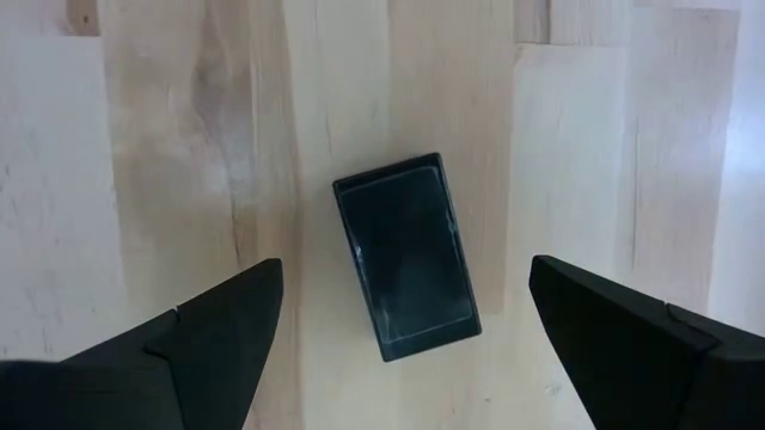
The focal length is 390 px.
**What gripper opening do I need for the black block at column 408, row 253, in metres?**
0.033m wide.

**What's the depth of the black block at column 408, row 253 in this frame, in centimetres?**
Maybe 12.0cm.

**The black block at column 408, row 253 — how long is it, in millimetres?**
It's about 60mm long.

